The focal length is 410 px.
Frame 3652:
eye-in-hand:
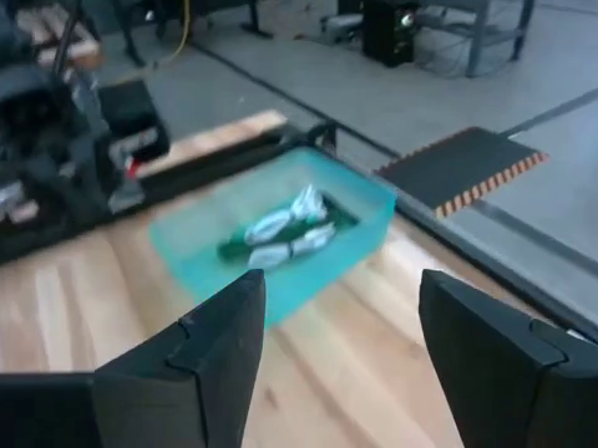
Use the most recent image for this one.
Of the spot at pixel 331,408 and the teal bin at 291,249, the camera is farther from the teal bin at 291,249.
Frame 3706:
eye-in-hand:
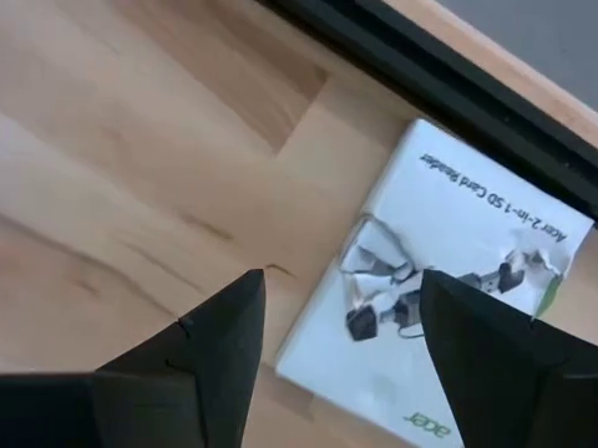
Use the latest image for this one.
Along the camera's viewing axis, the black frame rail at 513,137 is 16.2 cm out.
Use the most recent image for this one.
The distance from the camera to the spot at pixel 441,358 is 10.0 cm.
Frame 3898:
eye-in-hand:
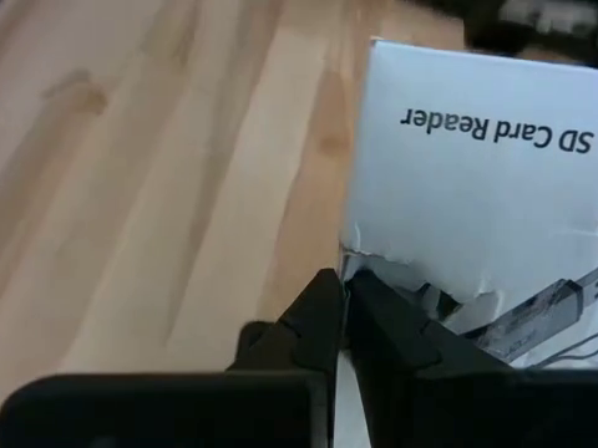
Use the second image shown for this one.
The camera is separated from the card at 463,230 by 16.3 cm.
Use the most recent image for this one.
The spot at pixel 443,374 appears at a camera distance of 5.8 cm.
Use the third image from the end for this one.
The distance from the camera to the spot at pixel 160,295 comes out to 49.0 cm.
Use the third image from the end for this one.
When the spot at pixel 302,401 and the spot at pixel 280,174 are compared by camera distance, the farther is the spot at pixel 280,174.
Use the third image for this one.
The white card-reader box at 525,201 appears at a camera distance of 9.8 cm.
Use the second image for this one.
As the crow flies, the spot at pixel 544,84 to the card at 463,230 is 7.5 cm.
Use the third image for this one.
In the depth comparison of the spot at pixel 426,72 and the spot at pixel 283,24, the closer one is the spot at pixel 426,72.
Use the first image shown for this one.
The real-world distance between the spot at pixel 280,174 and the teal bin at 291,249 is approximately 13.3 cm.
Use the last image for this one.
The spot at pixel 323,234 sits 27.1 cm from the camera.
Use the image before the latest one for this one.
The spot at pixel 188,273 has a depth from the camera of 17.6 cm.
